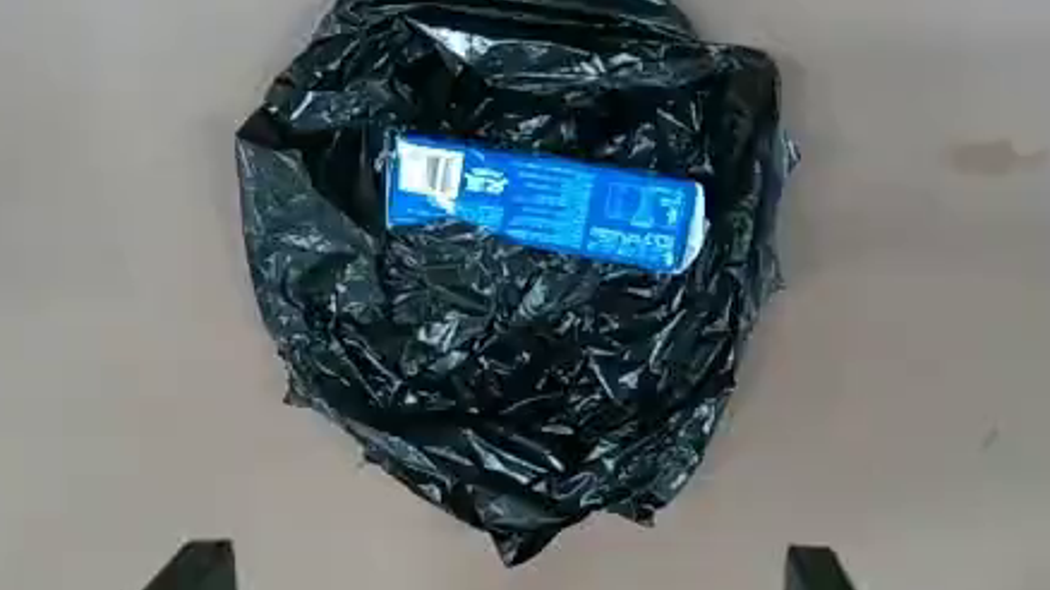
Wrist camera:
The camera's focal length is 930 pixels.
The black bag at (530, 387) vs the blue pack: smaller in real life is the blue pack.
The vertical direction in the picture that takes the black bag at (530, 387) to the blue pack is up.
